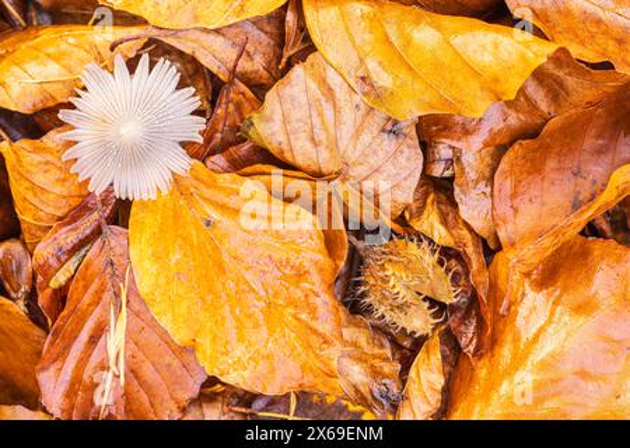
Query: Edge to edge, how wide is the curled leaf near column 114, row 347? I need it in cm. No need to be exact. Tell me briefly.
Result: About 4 cm, judging by the image.
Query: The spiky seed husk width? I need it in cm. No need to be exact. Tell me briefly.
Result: Something like 2 cm.
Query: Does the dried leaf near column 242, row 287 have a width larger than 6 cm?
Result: No
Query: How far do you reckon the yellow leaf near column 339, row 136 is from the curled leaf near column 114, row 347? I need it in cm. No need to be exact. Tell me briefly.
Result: About 7 cm.
